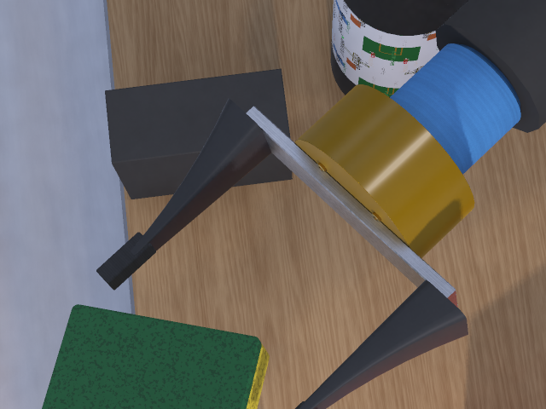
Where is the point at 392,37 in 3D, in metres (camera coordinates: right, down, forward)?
(0.073, -0.103, 0.772)

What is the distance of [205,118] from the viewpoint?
819mm

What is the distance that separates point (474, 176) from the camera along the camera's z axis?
90.4 centimetres

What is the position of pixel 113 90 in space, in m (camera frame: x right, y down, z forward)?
(-0.105, -0.075, 0.825)

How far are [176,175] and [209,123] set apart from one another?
5.8cm

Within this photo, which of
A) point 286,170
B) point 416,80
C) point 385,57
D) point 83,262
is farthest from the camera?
point 83,262

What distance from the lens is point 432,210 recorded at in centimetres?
52.6

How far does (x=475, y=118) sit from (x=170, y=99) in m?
0.324

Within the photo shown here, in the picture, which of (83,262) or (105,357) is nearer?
(105,357)

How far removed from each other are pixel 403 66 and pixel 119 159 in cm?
19.5

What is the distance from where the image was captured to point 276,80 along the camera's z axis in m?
0.824

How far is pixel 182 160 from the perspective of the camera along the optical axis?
82.7 cm

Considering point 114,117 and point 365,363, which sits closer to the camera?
point 365,363

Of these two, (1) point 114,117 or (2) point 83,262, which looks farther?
(2) point 83,262

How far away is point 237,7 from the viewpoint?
940 mm

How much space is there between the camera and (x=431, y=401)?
0.865 m

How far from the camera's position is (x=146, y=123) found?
81.9 cm

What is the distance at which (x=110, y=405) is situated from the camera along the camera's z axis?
52.3 cm

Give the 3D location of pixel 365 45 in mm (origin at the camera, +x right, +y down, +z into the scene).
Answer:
(59, -102, 802)

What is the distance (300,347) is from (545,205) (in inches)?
7.97

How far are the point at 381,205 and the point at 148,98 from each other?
339mm

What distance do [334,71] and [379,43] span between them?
125 millimetres

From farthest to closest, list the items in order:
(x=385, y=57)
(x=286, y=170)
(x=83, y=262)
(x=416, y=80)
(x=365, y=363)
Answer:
(x=83, y=262) → (x=286, y=170) → (x=385, y=57) → (x=416, y=80) → (x=365, y=363)
